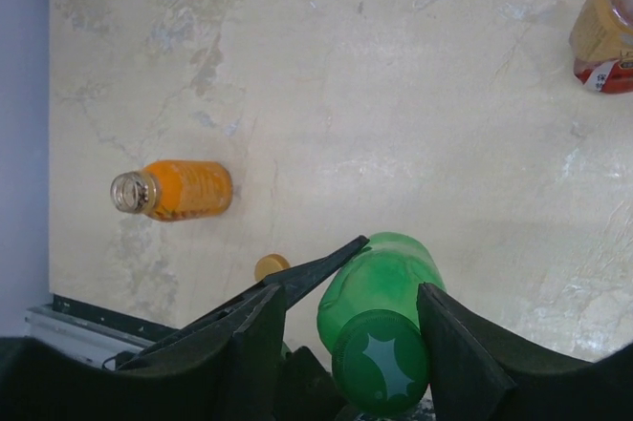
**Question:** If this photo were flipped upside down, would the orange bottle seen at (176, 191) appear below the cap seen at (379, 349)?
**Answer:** yes

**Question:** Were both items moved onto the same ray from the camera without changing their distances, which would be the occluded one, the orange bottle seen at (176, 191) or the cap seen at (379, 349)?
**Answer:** the orange bottle

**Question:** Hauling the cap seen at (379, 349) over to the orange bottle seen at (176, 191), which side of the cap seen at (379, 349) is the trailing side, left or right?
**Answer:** right

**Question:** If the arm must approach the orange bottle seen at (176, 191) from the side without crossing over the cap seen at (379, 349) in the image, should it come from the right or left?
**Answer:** left

